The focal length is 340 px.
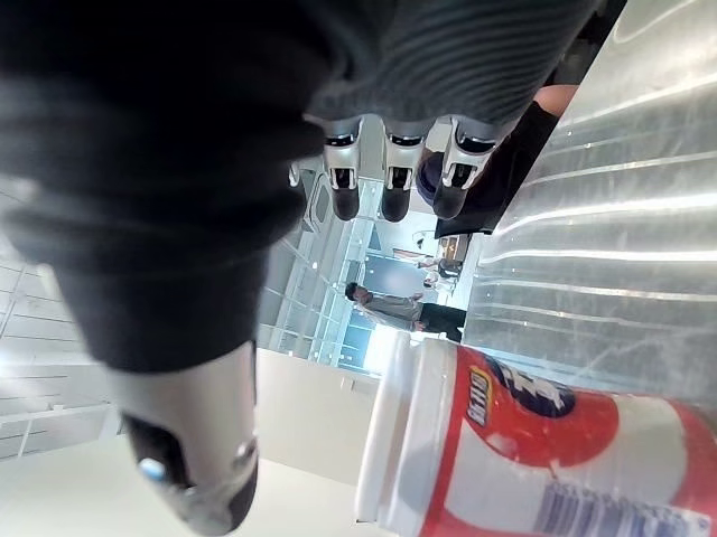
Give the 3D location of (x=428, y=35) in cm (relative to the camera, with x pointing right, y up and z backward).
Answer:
(1.6, 4.9, -6.7)

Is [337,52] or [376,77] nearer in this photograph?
[337,52]

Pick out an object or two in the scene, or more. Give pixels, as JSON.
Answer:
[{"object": "gum bottle", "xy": [537, 449]}]

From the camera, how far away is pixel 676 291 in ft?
0.38

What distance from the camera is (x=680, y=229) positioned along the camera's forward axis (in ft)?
0.39

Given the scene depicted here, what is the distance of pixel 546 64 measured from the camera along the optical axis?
0.08 meters

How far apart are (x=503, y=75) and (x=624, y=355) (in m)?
0.12

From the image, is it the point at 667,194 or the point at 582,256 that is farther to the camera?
the point at 582,256

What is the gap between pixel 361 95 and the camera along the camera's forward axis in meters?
0.09

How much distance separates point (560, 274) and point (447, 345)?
15.6cm

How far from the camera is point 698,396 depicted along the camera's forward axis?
0.10m

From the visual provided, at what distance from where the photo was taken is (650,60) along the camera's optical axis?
153 mm

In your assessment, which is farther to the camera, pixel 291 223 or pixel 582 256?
pixel 582 256

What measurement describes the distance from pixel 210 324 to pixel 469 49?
7.5 cm

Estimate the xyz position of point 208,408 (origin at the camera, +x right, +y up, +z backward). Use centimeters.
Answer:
(-2.6, -2.4, -6.3)

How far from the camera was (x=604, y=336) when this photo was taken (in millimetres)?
149

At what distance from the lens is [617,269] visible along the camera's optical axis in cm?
14.9
